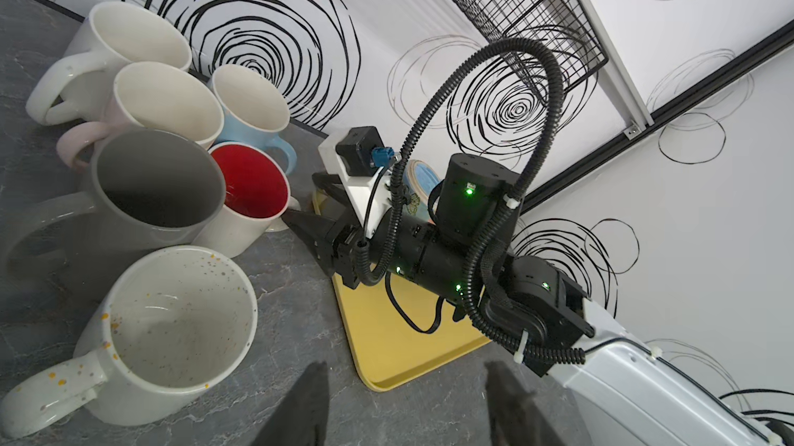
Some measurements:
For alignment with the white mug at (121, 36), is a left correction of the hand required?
yes
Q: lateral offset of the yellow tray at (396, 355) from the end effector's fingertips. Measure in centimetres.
From here, 1.1 centimetres to the left.
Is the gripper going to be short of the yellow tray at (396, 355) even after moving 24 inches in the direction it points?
no
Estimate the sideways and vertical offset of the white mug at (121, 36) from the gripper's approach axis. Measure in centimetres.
Go 26.8 centimetres to the left and 4.8 centimetres up.
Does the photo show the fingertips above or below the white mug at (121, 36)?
In the photo, the fingertips are below the white mug at (121, 36).
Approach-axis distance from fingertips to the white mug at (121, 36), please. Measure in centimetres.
The white mug at (121, 36): 29.9 centimetres.
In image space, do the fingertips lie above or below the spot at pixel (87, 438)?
The fingertips appear above the spot at pixel (87, 438) in the picture.
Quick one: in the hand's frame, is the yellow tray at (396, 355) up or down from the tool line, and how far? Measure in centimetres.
The gripper should go 31.2 centimetres down.
